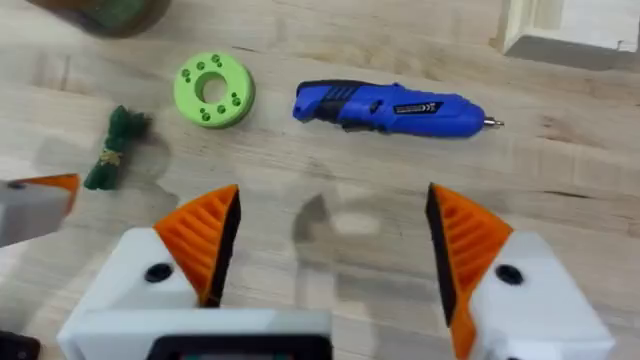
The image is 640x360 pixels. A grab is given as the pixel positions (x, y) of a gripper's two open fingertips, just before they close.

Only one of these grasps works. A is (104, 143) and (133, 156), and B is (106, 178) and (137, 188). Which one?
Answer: A

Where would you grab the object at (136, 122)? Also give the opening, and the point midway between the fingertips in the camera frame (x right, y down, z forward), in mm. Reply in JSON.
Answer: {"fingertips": [[97, 143], [141, 157]], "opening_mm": 57, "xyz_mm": [-241, -28, 429]}

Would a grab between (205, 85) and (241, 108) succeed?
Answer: No

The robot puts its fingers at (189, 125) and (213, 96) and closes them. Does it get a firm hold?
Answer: Yes

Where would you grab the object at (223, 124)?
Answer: [[191, 135], [216, 88]]

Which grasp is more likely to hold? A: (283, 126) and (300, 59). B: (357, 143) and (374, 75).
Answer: B

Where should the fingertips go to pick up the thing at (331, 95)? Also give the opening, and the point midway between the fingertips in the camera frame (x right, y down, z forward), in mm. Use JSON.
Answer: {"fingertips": [[382, 142], [388, 77]], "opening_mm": 75, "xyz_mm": [68, -73, 410]}

